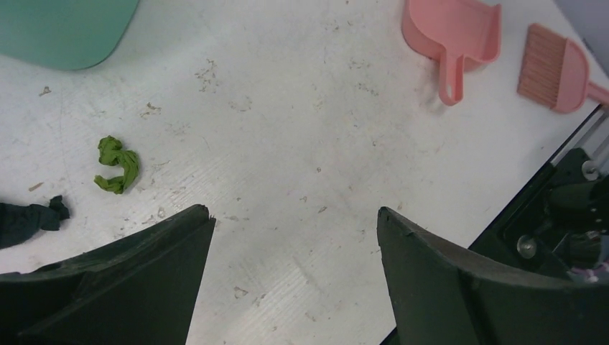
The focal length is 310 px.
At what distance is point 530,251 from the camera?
0.40 meters

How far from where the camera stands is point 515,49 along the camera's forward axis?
451 mm

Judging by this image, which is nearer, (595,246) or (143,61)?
(143,61)

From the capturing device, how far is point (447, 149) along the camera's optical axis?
39.9 cm

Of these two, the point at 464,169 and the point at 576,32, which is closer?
the point at 464,169

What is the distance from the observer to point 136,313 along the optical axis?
0.276 feet

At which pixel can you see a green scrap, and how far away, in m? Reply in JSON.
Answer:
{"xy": [118, 160], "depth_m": 0.285}

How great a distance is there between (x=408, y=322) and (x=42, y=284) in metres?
0.10

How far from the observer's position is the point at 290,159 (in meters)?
0.35

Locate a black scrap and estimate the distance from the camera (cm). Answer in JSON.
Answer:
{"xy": [28, 219], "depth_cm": 27.2}

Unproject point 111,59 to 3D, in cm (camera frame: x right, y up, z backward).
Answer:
(-19.6, 12.0, -31.5)

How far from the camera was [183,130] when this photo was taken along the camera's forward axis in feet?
1.06

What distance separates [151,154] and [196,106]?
68 millimetres

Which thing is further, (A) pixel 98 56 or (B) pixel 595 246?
(B) pixel 595 246

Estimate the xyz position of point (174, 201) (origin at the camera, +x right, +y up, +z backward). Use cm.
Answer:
(-12.9, -2.5, -31.2)

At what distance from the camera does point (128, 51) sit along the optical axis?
32.1 cm

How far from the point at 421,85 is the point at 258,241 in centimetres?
28.4

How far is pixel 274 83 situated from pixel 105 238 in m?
0.23

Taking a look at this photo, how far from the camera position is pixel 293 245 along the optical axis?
1.098ft
